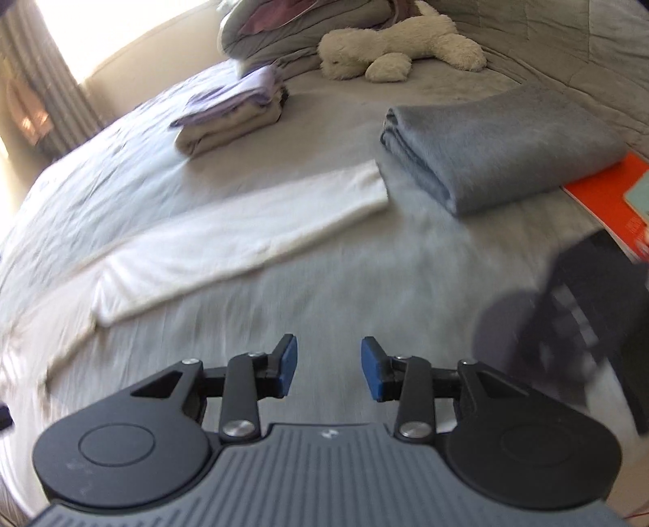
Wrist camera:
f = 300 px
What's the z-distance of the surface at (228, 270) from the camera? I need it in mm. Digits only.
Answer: 264
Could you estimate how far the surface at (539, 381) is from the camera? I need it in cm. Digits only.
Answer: 14.6
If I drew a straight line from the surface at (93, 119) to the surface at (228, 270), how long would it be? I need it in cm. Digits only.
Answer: 268.8
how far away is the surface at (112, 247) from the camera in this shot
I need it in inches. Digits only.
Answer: 14.3
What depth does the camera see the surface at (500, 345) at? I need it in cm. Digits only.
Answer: 16.8
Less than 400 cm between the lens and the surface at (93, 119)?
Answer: Yes
